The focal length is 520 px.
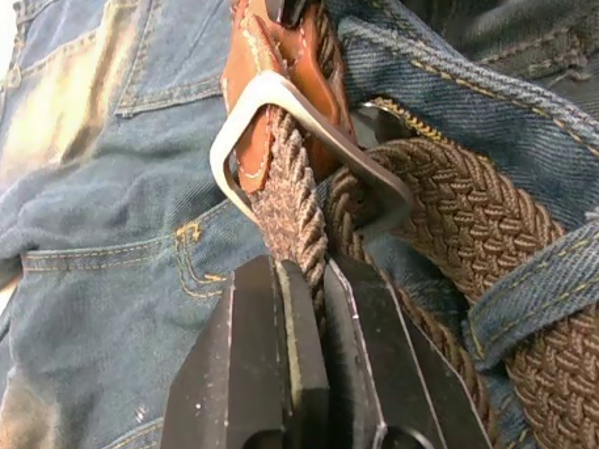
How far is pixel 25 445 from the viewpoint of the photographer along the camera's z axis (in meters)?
0.23

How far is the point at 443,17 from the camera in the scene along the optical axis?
169 mm

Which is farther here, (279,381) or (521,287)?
(521,287)

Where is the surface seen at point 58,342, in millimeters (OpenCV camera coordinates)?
(-119, 58, 244)

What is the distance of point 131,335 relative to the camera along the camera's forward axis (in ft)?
0.74

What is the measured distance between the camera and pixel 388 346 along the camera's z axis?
0.07 metres

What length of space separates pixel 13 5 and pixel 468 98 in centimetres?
54.1

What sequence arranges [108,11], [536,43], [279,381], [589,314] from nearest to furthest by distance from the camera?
[279,381] → [589,314] → [536,43] → [108,11]

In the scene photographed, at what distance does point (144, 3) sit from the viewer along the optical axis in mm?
328

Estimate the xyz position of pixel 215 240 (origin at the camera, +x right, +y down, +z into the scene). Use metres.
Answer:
(-0.035, 0.007, 0.212)

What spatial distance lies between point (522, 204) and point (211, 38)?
0.661 feet

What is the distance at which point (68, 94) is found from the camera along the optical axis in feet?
1.19

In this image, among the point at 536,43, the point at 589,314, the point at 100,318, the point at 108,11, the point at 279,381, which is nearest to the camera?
the point at 279,381

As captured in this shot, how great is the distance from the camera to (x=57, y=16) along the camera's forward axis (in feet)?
1.41

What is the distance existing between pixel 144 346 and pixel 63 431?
5.9 centimetres

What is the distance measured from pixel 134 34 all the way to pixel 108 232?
145 millimetres

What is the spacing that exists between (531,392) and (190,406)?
0.240 ft

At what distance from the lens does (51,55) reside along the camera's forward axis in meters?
0.41

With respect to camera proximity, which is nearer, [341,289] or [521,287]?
[341,289]

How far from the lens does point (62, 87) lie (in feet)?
1.23

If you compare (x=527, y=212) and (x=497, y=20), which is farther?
(x=497, y=20)

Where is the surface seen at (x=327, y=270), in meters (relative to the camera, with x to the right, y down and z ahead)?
(0.004, 0.008, 0.086)

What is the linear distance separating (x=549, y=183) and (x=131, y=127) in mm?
227
